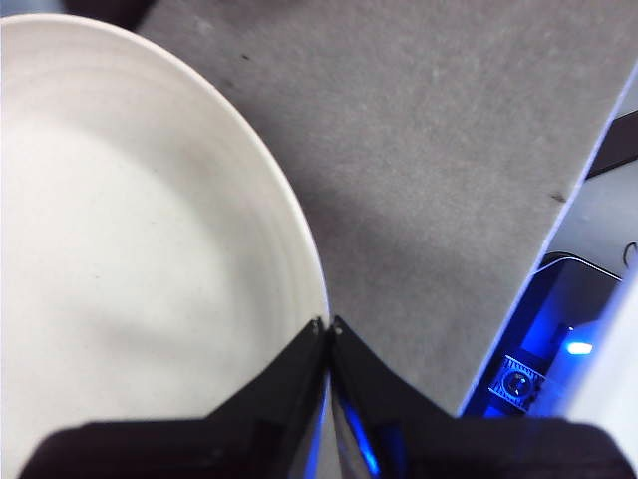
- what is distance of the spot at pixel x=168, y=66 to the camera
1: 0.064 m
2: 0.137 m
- 2
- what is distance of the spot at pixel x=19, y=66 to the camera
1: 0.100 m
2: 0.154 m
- 2
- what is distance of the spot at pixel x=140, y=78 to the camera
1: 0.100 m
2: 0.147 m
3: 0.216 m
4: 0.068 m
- 2
